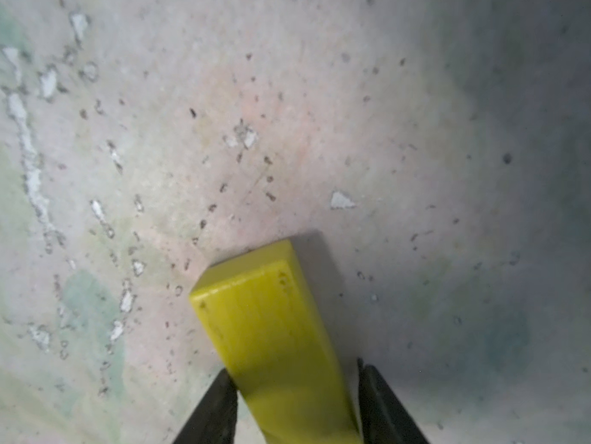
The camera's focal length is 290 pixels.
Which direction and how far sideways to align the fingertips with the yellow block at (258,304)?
Maybe 0.4 in left.

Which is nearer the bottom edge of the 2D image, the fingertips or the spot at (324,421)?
The spot at (324,421) is nearer the bottom of the 2D image than the fingertips.

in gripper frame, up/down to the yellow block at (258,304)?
About 1.3 in up.

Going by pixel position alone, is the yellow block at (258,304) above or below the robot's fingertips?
In the frame, the yellow block at (258,304) is above the robot's fingertips.

